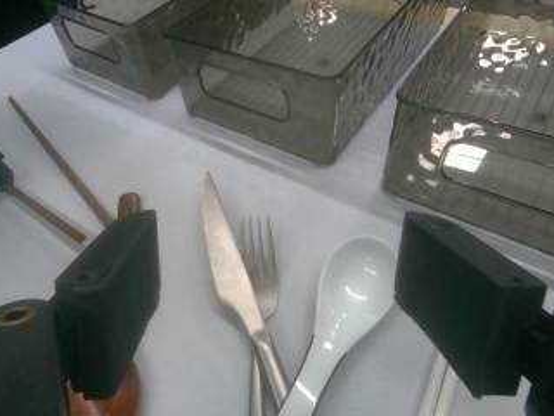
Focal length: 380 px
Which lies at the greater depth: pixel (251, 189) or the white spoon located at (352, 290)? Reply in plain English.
Checking pixel (251, 189) against the white spoon located at (352, 290), the farther from the camera turns out to be pixel (251, 189).
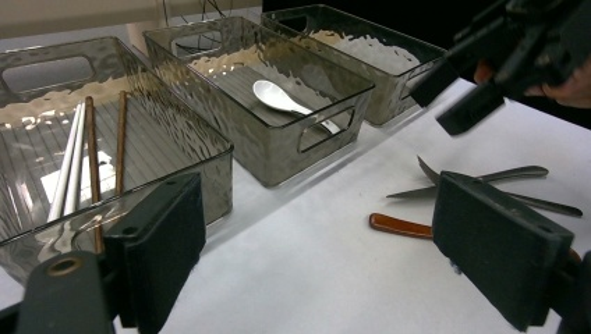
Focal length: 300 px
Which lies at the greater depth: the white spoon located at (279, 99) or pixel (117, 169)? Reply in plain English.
Checking the white spoon located at (279, 99) against pixel (117, 169), the farther from the camera turns out to be the white spoon located at (279, 99).
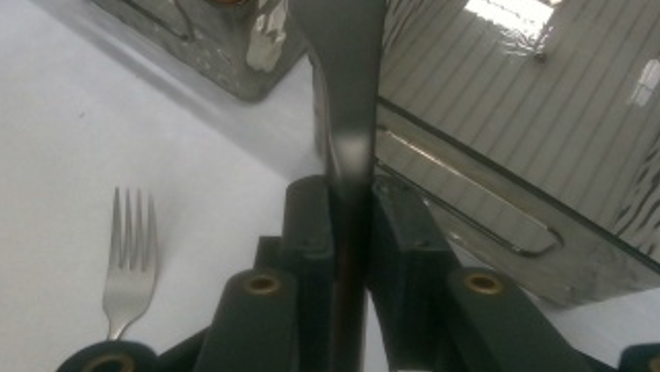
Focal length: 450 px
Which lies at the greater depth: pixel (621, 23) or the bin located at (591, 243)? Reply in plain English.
Checking pixel (621, 23) against the bin located at (591, 243), the farther from the camera turns out to be pixel (621, 23).
